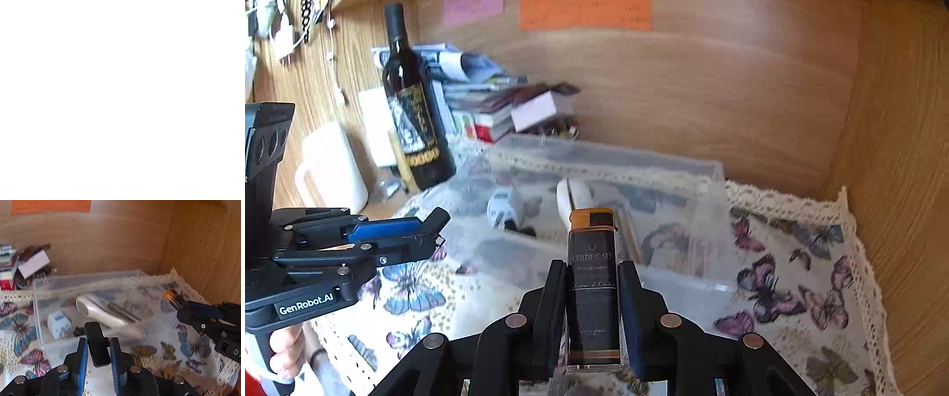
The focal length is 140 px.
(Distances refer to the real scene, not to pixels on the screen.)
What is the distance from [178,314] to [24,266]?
0.303m

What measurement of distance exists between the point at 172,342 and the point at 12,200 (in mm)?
490

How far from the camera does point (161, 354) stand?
0.242 m

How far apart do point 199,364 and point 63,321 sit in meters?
0.276

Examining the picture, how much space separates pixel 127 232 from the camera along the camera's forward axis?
0.415 m

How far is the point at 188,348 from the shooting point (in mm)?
269

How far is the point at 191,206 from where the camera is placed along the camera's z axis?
363mm

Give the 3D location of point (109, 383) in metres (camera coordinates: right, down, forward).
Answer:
(-0.012, 0.123, 0.177)

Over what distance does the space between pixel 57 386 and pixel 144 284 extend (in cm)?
41.5

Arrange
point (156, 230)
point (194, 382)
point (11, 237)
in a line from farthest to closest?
point (156, 230), point (11, 237), point (194, 382)

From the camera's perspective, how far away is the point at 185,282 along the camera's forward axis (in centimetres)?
46.1

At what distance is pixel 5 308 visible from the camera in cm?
21.8

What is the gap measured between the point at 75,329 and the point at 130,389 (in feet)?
0.644

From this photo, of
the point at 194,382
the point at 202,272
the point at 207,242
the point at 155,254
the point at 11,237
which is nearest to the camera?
the point at 194,382

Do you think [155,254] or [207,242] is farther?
[155,254]

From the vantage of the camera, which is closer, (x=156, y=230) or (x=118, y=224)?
(x=118, y=224)

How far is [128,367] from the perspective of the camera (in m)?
0.080

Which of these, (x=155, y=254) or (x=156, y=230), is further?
(x=155, y=254)

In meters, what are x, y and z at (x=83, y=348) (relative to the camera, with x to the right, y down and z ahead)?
(-0.027, 0.037, 0.096)

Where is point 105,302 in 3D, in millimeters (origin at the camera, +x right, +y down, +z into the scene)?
(-34, 11, 336)

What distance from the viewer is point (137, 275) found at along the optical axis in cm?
35.8

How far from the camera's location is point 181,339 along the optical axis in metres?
0.287

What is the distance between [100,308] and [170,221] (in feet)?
1.438
